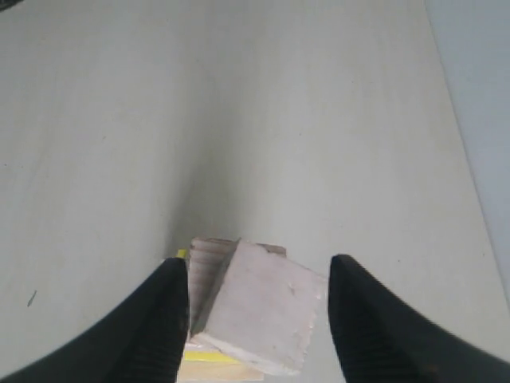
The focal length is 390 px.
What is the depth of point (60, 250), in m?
0.36
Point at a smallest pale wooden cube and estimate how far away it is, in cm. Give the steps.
Position in the image: (257, 315)
Endpoints: (241, 361), (286, 259)
Size in the image = √((286 - 241)² + (361 - 259)²) = 111 px
Real size ≈ 4.2 cm
Depth = focal length × real size / size in the image = 390 × 4.2 / 111 = 14.8 cm
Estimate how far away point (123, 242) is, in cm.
37.5
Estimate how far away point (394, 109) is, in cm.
52.9
